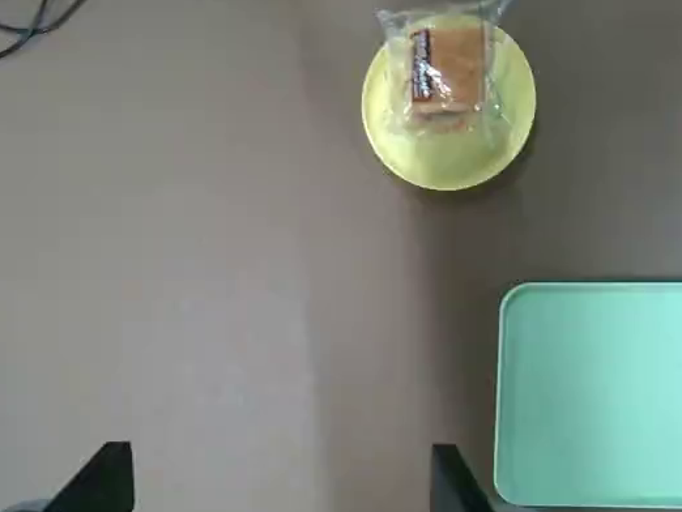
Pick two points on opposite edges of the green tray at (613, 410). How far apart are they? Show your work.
Physical size ~ 26.3 cm
Edge pixels: (610, 284), (610, 506)
Size in pixels = 506 - 284 = 222 px
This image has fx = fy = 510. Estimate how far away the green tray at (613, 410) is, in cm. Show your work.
Distance = focal length * physical size / size in pixels = 510 * 26.3 / 222 = 60.4 cm
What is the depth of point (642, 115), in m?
0.551
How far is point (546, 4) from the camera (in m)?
0.547
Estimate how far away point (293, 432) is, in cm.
61.0
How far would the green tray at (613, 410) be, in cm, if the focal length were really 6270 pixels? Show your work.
Distance = focal length * physical size / size in pixels = 6270 * 26.3 / 222 = 742.8 cm
